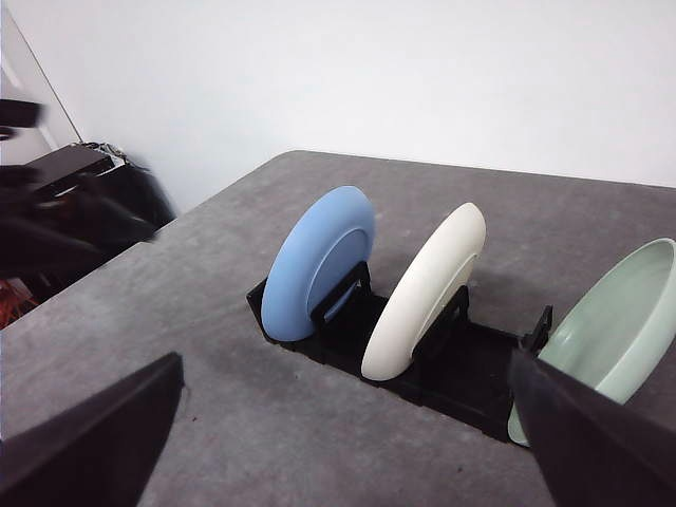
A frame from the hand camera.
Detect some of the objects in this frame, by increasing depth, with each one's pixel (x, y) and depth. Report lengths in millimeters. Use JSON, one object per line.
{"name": "light green plate", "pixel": [618, 333], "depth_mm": 378}
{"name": "white plate", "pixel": [445, 262], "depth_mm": 384}
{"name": "blue plate", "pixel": [336, 233], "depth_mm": 491}
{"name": "black dish rack", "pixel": [458, 370], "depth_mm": 501}

